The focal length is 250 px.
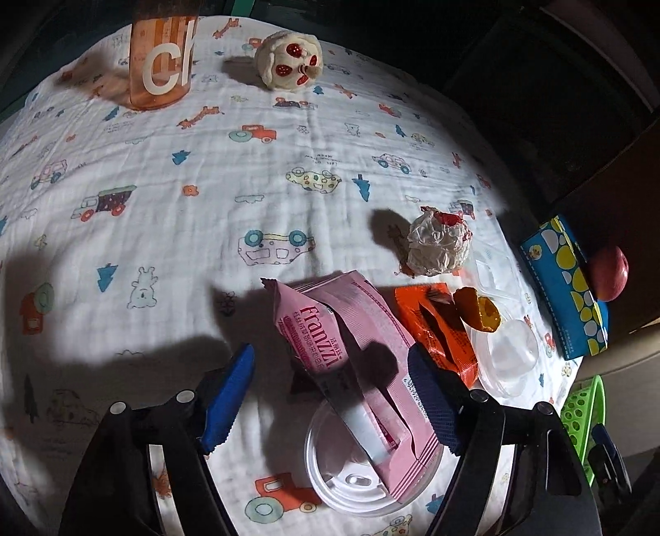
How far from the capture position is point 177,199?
0.491 feet

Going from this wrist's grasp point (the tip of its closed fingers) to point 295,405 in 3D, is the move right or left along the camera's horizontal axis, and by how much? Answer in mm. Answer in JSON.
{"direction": "left", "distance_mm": 18}

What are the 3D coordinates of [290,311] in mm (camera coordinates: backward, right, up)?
(-109, -17, -13)

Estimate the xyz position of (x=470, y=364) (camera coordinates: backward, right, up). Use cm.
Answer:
(-14.9, 9.7, -5.8)

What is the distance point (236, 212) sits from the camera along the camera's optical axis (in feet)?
0.53

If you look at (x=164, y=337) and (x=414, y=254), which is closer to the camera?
(x=164, y=337)

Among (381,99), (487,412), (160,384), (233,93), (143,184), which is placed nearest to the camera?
(487,412)

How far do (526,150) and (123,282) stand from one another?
0.79 metres

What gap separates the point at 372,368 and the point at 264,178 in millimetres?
158

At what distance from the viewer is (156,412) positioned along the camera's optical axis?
6.0cm

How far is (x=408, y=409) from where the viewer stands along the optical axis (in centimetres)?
10.7

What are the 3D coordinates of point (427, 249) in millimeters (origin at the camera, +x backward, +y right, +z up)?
(-185, 76, 24)

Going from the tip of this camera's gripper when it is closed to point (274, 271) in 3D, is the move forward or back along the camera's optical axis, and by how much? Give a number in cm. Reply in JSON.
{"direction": "forward", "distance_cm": 2.6}

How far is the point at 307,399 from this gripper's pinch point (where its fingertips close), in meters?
0.04

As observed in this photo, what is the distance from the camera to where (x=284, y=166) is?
19.6 centimetres

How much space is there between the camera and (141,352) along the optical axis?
10.7 cm

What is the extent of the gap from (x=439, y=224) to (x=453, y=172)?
20.4 centimetres

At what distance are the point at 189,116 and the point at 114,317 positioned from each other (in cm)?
19.9

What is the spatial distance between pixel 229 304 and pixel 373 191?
6.37 inches

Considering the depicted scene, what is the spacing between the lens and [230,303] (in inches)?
5.46

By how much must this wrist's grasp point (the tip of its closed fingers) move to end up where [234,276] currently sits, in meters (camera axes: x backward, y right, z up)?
(-0.015, -0.057, 0.037)

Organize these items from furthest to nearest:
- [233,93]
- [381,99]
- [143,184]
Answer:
[381,99]
[233,93]
[143,184]

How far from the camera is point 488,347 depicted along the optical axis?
0.19 m

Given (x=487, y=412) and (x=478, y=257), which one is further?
(x=478, y=257)

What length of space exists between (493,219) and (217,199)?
13.86 inches

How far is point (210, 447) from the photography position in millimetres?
59

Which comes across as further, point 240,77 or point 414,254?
point 240,77
